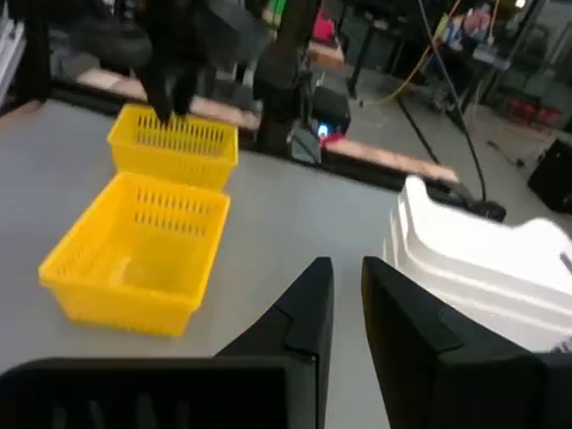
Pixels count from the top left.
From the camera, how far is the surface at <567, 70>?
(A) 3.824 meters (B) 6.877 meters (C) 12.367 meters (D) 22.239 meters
(A) 3.824 meters
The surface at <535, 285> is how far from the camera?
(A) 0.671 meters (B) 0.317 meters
(B) 0.317 meters
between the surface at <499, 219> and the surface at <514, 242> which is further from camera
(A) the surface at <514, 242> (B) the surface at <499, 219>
(B) the surface at <499, 219>
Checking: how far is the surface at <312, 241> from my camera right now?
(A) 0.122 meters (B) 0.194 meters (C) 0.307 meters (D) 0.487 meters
(D) 0.487 meters
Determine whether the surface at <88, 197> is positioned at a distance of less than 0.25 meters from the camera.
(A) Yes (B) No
(B) No
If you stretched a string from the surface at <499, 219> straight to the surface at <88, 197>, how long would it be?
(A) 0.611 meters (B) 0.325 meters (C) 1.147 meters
(A) 0.611 meters
